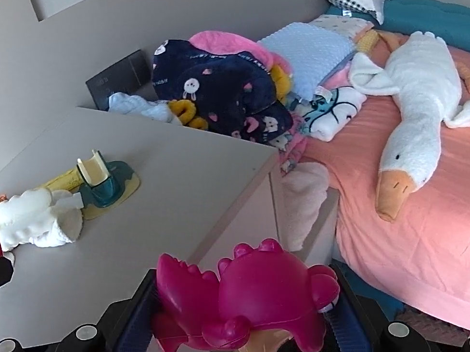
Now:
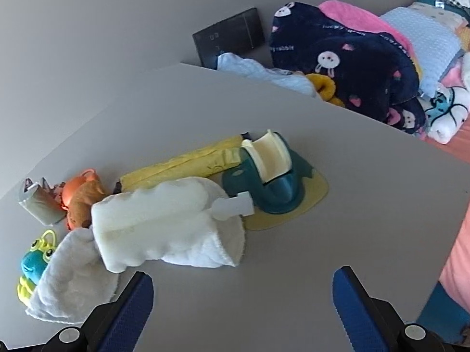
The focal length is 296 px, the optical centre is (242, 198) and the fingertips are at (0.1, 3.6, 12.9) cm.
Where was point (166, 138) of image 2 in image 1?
[54, 167]
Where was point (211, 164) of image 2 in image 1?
[71, 180]
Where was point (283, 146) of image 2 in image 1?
[101, 161]
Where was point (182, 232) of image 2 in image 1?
[36, 220]
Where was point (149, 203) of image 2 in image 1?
[18, 204]
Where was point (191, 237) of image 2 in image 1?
[40, 223]
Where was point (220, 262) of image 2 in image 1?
[64, 240]
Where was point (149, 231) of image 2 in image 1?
[19, 222]
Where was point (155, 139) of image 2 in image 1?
[47, 169]
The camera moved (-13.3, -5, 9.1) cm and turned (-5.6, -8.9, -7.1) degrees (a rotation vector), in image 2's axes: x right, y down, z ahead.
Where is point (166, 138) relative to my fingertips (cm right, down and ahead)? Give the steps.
Same point in image 1: (54, 167)
Lens distortion: too large to triangulate
Depth by eye ≈ 33.9 cm
Right of the camera ≈ -9.1 cm
Down from the camera ≈ -7.1 cm
Offset = (right, down, depth) - fingertips = (-9.1, -7.1, 33.9) - (0.1, 3.6, 12.9) = (-9.2, -10.7, 21.0) cm
Would closing now pinch that exact spot? no
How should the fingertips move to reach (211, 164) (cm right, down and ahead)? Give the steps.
Same point in image 1: (71, 180)
Lens distortion: too large to triangulate
Depth by eye ≈ 27.2 cm
Right of the camera = (x - centre x) * depth / focal length = (211 - 242) * 27.2 / 296 = -2.8 cm
Down from the camera = (y - centre y) * depth / focal length = (164 - 198) * 27.2 / 296 = -3.1 cm
Offset = (right, down, depth) - fingertips = (-2.8, -3.1, 27.2) - (0.1, 3.6, 12.9) = (-2.9, -6.7, 14.3) cm
Would closing now pinch that exact spot? no
